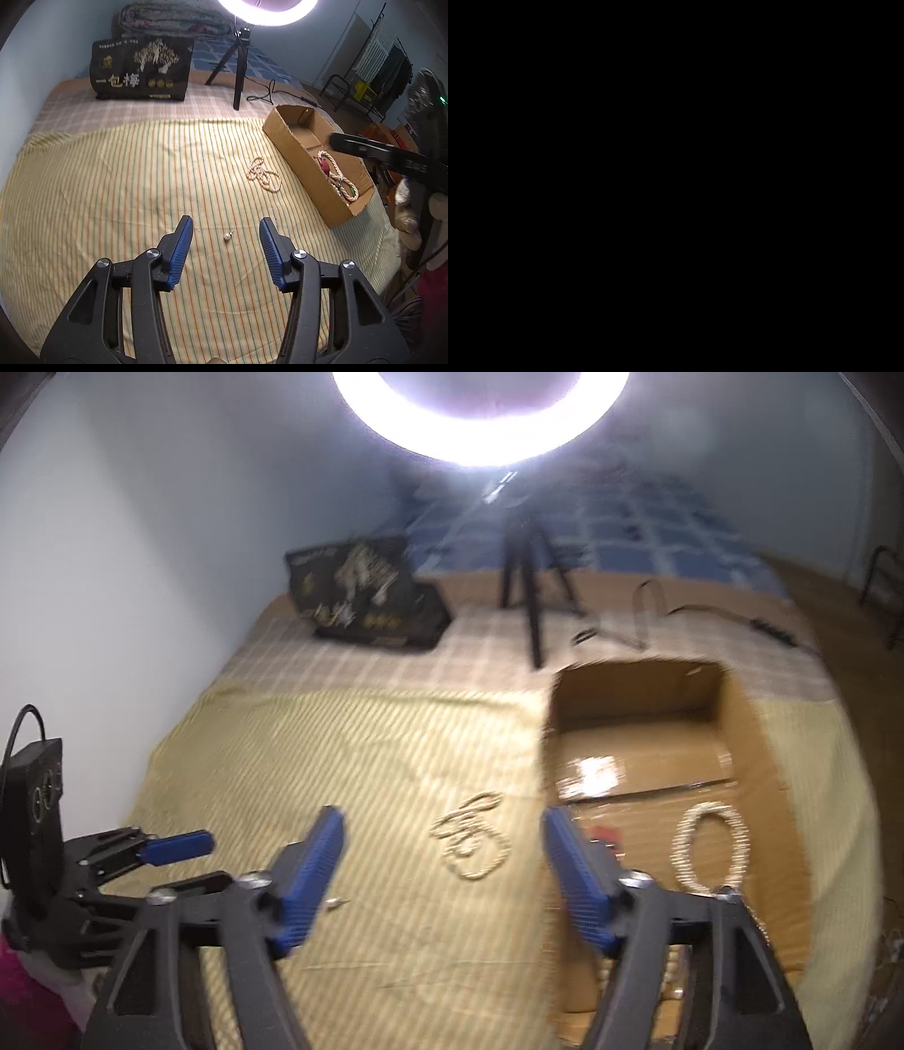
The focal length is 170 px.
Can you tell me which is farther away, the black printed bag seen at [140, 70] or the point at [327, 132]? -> The point at [327, 132] is further away.
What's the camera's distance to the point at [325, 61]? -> The depth is 59.2 inches.
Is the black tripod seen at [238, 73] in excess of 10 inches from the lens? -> Yes.
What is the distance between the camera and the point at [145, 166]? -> 9.5 inches or so.
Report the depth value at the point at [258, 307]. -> Its depth is about 6.8 inches.
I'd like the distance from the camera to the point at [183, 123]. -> Estimated at 12.2 inches.
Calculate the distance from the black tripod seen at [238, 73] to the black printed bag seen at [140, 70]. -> Around 8.8 inches.
